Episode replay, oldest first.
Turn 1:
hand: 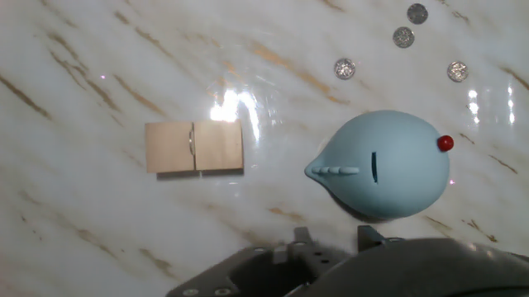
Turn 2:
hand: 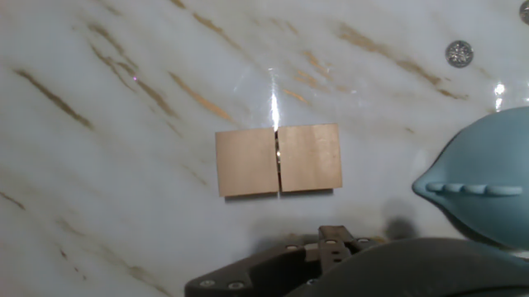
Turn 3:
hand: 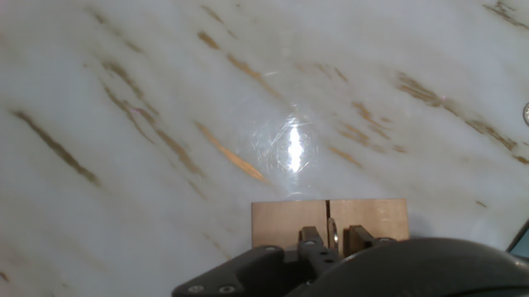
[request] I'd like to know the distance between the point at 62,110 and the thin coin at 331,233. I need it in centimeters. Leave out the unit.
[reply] 22.0
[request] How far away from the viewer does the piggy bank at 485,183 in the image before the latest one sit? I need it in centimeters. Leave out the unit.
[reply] 26.0
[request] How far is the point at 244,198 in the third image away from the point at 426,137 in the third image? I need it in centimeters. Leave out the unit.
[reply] 14.5
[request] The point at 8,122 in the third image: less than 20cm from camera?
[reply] no
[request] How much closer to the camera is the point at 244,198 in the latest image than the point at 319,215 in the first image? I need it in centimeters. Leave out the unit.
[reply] 14.8
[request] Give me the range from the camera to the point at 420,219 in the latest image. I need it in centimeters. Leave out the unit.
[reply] 27.5
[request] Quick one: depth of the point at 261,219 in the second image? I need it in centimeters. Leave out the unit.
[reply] 33.0
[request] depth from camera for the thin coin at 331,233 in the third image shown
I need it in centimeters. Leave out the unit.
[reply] 22.5
